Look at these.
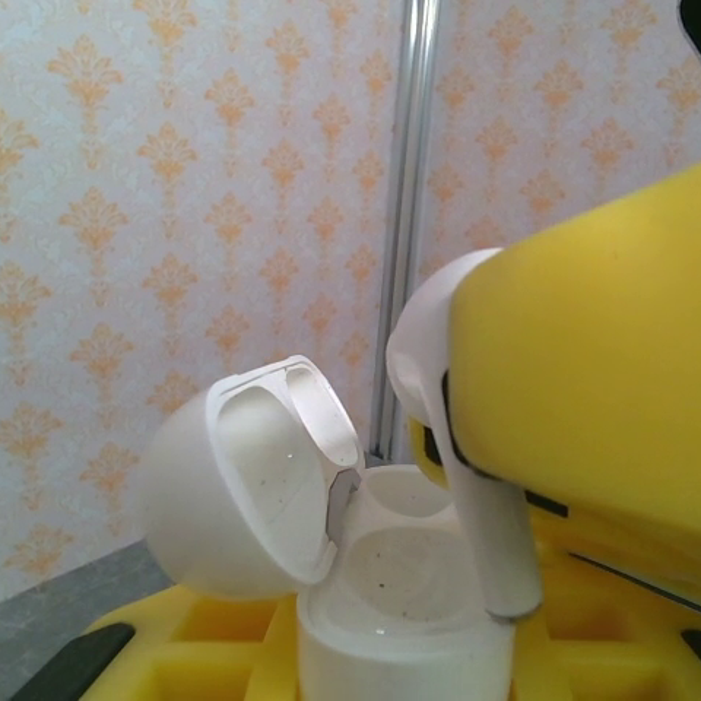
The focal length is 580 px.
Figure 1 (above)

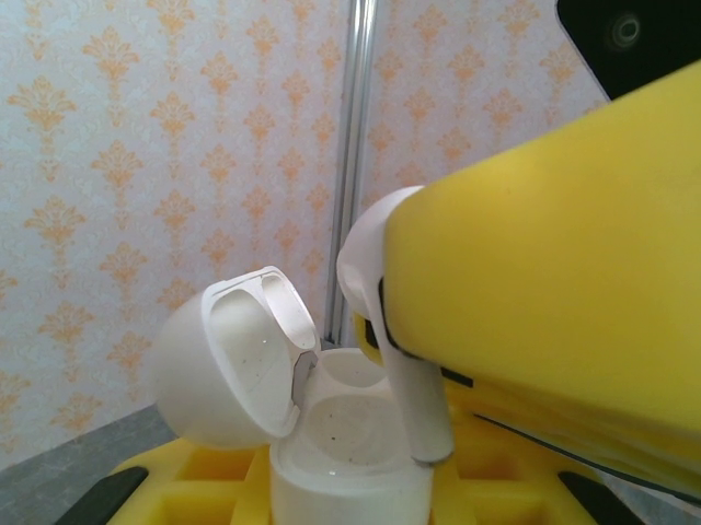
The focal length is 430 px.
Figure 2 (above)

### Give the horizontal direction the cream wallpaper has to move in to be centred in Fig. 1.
right

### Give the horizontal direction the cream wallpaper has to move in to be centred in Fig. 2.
right

